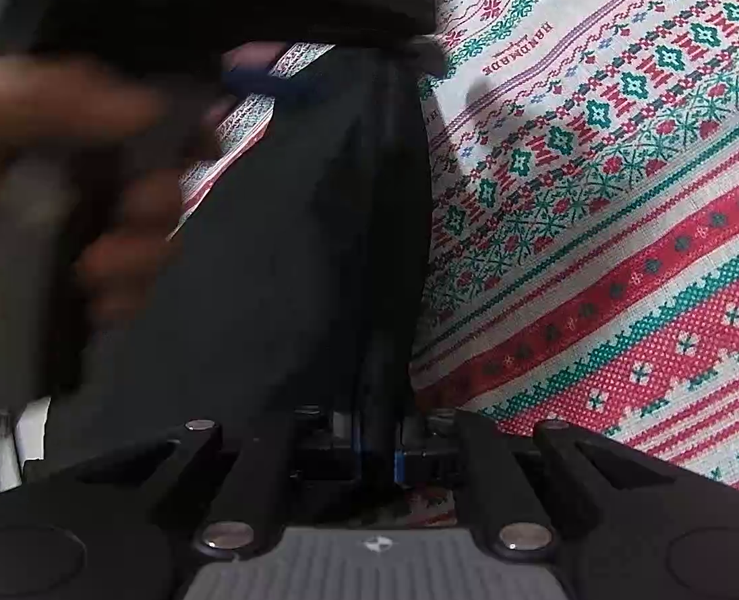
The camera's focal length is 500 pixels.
Between pixel <662, 359> and pixel <639, 7>, which is nearer the lens?
Answer:
Pixel <662, 359>.
Tell me how far into the scene the bedspread seen at <696, 149> sits, measured from the camera. In millimeters, please. A rough figure will do.
Answer:
103 millimeters.
Pixel <738, 185> and the bedspread seen at <696, 149>: distance (millimeters)? A rough figure will do.
Answer:
16 millimeters.
Work out how far pixel <517, 478> is from the camera's viewpoint. In millimeters, please. A rough figure will do.
Answer:
73 millimeters.
Q: distance between pixel <639, 7> and pixel <535, 358> (millimeters)? A rough figure will do.
Answer:
119 millimeters.
